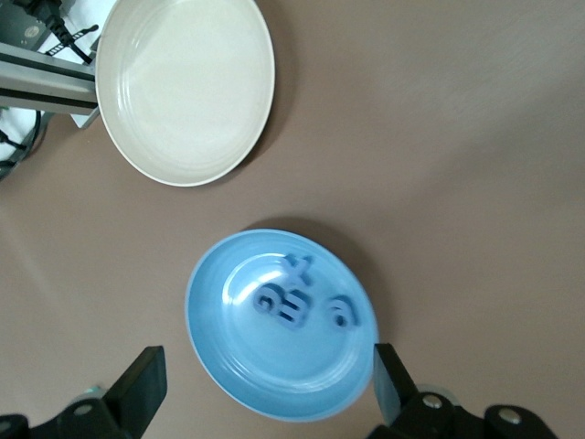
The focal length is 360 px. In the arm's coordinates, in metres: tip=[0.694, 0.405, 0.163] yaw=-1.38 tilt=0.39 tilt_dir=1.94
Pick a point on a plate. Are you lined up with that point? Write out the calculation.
Plate: at (283, 329)
Spot straight below the gripper: (349, 257)
Offset right in the picture ~ -0.059 m
Offset up in the picture ~ -0.074 m
Picture right, in the arm's axes = (cos(yaw), sin(yaw)) = (cos(-1.38), sin(-1.38)) = (0.190, -0.982)
Picture up, in the arm's axes = (-sin(yaw), cos(yaw)) = (0.982, 0.190)
Move = offset right * picture right + offset up * picture up = -0.059 * (0.190, -0.982) + (-0.074) * (0.982, 0.190) = (-0.084, 0.044) m
New position = tip + move = (0.694, 0.405) + (-0.084, 0.044) = (0.610, 0.449) m
Length of the move = sqrt((-0.084)**2 + 0.044**2) = 0.095 m
Lined up (within 0.02 m)? 0.095 >= 0.02, so no
